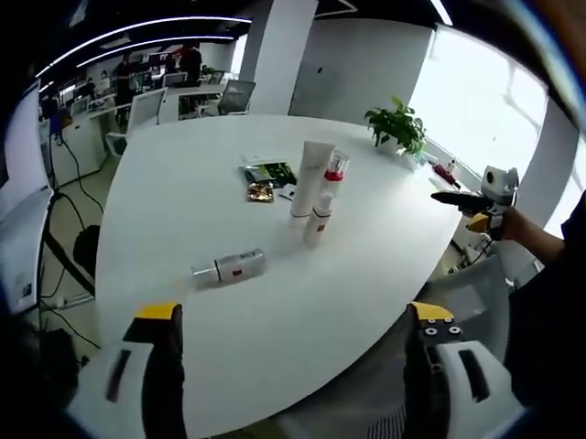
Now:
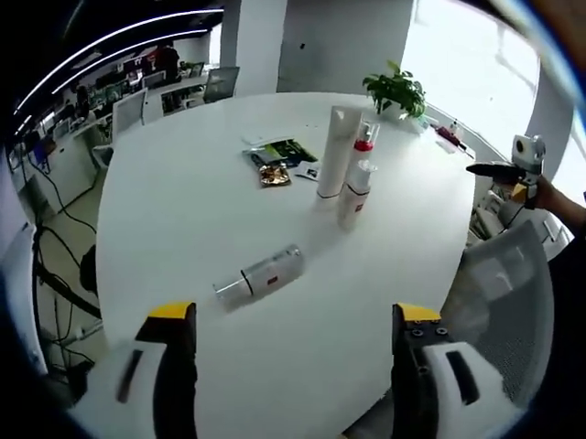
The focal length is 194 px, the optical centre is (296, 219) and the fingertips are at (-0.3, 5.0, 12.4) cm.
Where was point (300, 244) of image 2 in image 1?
[265, 249]
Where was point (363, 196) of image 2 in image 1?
[324, 218]
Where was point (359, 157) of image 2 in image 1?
[326, 186]
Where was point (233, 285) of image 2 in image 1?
[206, 271]
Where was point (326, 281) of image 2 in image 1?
[282, 282]
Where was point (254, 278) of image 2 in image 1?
[223, 269]
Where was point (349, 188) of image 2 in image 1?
[313, 210]
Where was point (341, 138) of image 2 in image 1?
[311, 168]
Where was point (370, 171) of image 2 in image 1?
[330, 197]
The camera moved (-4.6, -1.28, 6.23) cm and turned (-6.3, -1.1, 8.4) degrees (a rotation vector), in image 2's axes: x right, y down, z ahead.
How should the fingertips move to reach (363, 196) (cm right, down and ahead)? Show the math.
In image 1: (324, 218)
Lens distortion: too large to triangulate
Depth by eye ≈ 26.6 cm
Right of the camera ≈ 9.7 cm
Down from the camera ≈ -3.4 cm
Offset = (right, down, depth) - fingertips = (9.7, -3.4, 26.6) - (-0.3, 5.0, 12.4) = (10.0, -8.4, 14.2) cm
Between the fingers? no
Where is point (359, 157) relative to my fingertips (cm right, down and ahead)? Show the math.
In image 1: (326, 186)
Lens distortion: too large to triangulate
Depth by eye ≈ 28.3 cm
Right of the camera ≈ 9.9 cm
Down from the camera ≈ -9.8 cm
Offset = (right, down, depth) - fingertips = (9.9, -9.8, 28.3) - (-0.3, 5.0, 12.4) = (10.2, -14.8, 15.9) cm
Between the fingers? no
